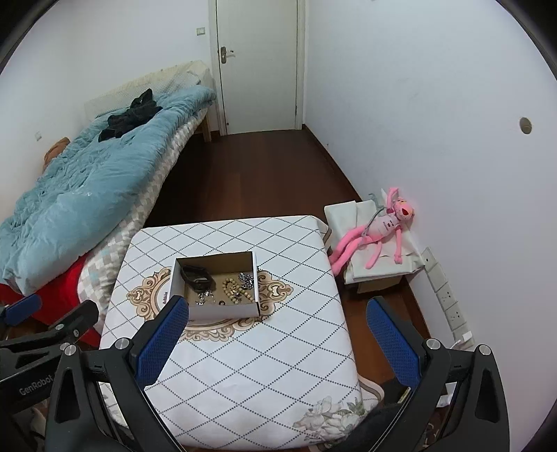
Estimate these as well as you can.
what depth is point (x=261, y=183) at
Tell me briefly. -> 152.2 cm.
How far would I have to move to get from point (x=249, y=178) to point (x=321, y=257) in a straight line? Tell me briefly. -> I'd say 120.0 cm.
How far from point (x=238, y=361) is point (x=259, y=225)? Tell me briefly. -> Approximately 36.2 cm.
